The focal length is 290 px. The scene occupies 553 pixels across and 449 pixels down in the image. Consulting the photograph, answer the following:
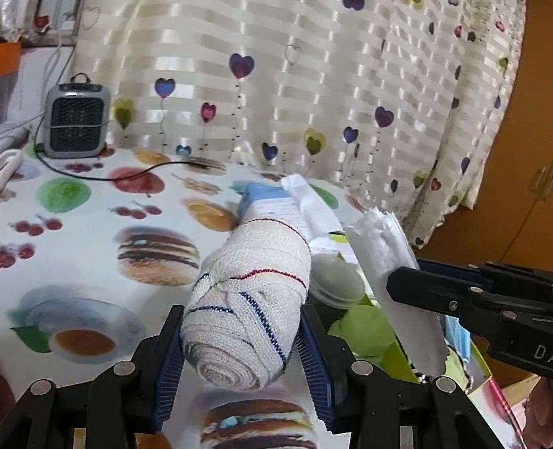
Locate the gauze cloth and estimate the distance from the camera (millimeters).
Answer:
(387, 242), 148 millimeters

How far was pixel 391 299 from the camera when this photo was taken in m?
0.14

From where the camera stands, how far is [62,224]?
279 mm

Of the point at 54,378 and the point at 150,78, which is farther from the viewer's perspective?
the point at 150,78

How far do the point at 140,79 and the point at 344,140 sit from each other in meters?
0.54

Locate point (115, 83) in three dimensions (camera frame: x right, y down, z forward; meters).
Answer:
(-0.341, -0.318, 0.513)

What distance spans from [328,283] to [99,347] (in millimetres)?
212

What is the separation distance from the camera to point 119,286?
24.5cm

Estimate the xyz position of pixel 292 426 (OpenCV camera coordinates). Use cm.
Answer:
(1.8, 16.1, 19.2)

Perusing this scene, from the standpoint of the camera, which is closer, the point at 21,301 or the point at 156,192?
the point at 21,301

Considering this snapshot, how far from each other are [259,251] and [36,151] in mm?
538

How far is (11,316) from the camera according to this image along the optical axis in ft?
0.53

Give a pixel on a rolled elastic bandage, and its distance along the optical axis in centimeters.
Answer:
(250,294), 9.5 centimeters

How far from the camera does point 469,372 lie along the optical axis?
292mm

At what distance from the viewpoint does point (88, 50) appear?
41.4 cm

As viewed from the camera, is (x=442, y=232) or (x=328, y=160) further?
(x=442, y=232)

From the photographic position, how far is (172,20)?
478 mm

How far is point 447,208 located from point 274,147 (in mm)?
717

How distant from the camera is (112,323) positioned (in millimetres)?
210
